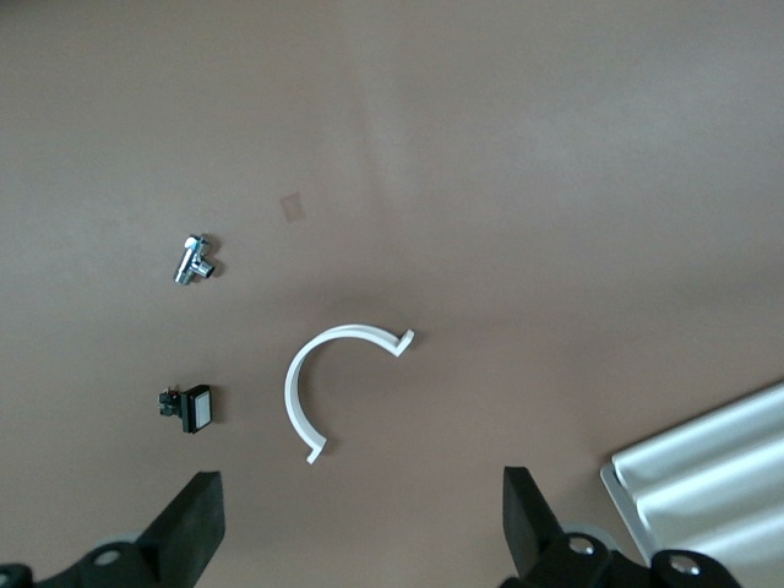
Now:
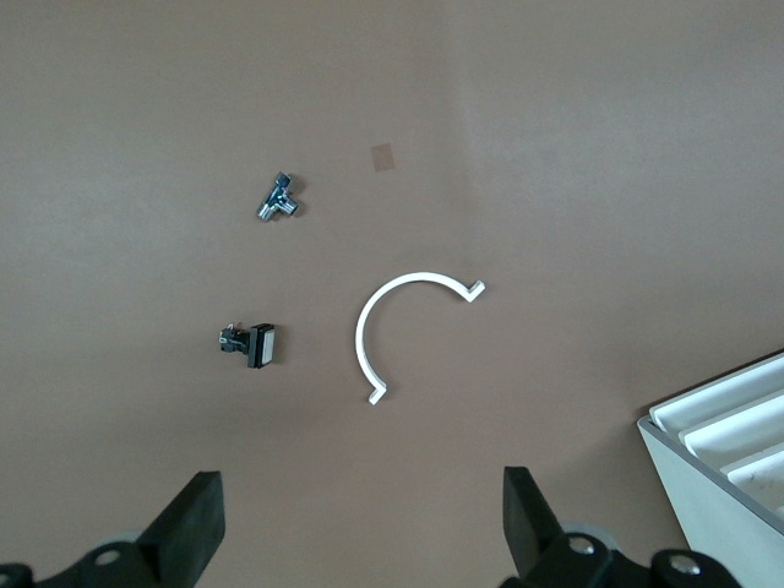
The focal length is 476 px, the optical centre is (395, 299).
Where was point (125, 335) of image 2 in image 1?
[73, 402]
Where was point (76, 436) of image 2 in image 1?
[43, 499]
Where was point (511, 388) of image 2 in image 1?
[457, 439]
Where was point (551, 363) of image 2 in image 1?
[499, 411]
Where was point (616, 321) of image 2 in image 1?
[568, 363]
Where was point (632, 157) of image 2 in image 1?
[571, 179]
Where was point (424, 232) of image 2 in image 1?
[346, 282]
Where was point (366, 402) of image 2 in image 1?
[305, 460]
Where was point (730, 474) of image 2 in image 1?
hidden
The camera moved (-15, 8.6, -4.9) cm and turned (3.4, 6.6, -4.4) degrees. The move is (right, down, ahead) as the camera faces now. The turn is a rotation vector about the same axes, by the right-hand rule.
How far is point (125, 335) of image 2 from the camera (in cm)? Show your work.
Same point in image 1: (73, 402)
Lens distortion: small
Corrected for the turn = (73, 402) rotated by (-3.4, -6.6, 4.4) degrees = (-29, 413)
Parallax in x = -29 − 125 = -154 px
Pixels from centre = -29 − 395 = -424 px
Depth = (focal length × move right − pixels from centre × move ahead) / parallax = (476 × (-15) − (-424) × (-4.9)) / (-154) = (-7140 − 2077.6) / (-154) = -9217.6 / (-154) = 59.9 cm
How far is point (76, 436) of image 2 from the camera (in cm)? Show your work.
Same point in image 1: (43, 499)
Lens distortion: small
Corrected for the turn = (43, 499) rotated by (-3.4, -6.6, 4.4) degrees = (-80, 522)
Parallax in x = -80 − 76 = -156 px
Pixels from centre = -80 − 395 = -475 px
Depth = (focal length × move right − pixels from centre × move ahead) / parallax = (476 × (-15) − (-475) × (-4.9)) / (-156) = (-7140 − 2327.5) / (-156) = -9467.5 / (-156) = 60.7 cm
